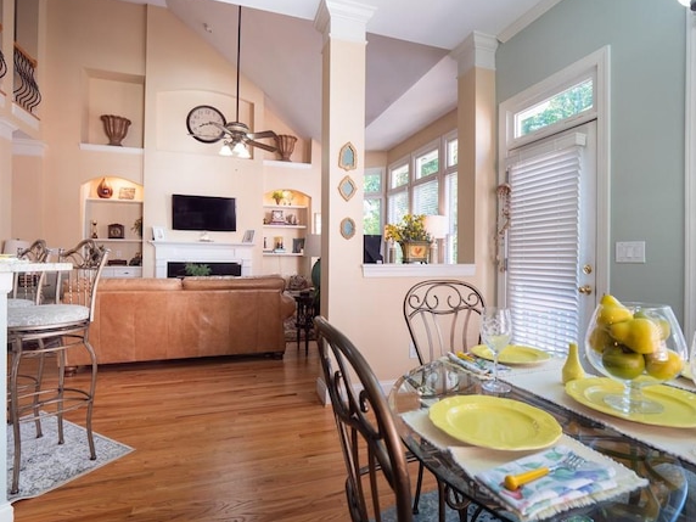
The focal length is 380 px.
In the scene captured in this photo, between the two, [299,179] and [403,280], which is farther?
[299,179]

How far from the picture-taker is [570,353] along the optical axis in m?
1.13

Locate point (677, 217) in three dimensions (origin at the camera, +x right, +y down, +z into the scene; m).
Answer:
(1.71, -0.23, 1.97)

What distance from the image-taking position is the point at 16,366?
174 centimetres

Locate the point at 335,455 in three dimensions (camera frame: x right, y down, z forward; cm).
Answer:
(-7, 108, 212)

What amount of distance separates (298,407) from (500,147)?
2.68 metres

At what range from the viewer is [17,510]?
1654mm

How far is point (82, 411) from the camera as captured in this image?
8.78 feet

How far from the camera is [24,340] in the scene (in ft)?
5.81

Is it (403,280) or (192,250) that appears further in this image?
(192,250)

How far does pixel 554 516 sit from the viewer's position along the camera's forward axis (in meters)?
0.59

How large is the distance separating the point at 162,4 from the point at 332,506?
8.60 meters

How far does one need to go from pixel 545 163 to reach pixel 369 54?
7.58ft

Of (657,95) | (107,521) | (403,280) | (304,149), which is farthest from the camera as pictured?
(304,149)

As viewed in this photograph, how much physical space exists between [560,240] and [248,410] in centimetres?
250

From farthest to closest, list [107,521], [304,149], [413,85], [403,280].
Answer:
[304,149]
[413,85]
[403,280]
[107,521]

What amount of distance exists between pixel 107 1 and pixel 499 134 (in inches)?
299

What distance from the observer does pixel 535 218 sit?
2869 mm

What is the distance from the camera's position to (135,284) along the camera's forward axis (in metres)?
3.53

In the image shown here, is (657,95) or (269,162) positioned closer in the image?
(657,95)

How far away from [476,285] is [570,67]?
5.70 feet

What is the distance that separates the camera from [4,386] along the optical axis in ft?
4.96

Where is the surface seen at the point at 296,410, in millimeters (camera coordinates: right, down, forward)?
(-370, 1066, 2734)
